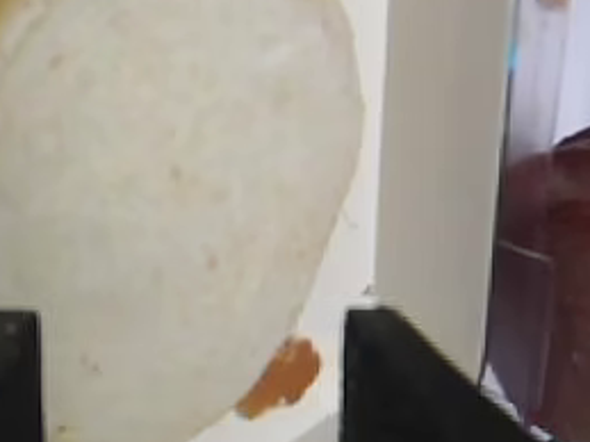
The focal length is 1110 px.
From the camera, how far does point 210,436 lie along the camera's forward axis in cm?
22.7

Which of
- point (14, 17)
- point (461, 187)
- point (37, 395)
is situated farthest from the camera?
point (461, 187)

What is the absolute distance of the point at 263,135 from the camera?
0.190 meters

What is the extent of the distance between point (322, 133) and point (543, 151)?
75 millimetres

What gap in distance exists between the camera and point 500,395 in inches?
10.92

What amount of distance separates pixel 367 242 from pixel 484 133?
0.037 metres

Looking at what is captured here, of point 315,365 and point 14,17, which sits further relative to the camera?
point 315,365

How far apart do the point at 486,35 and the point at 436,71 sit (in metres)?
0.013

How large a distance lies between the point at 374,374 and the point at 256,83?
88 mm

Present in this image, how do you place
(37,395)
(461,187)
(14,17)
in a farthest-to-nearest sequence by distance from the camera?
(461,187) > (14,17) > (37,395)

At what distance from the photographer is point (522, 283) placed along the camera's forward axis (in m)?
0.261

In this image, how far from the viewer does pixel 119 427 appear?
191 millimetres

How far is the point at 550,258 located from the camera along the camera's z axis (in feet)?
0.842

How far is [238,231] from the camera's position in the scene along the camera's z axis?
19.5 centimetres

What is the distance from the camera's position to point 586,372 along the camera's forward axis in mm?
259

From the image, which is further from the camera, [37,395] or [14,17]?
[14,17]

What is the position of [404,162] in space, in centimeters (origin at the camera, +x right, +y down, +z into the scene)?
(2.3, -1.3, 24.4)

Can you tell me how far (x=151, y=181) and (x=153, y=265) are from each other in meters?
0.015

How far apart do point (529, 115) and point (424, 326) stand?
5.3cm

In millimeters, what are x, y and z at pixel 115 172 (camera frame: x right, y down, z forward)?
(-27, -7, 168)

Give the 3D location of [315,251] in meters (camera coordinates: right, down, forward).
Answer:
(0.004, 0.006, 0.214)

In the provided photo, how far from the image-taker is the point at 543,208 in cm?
25.7
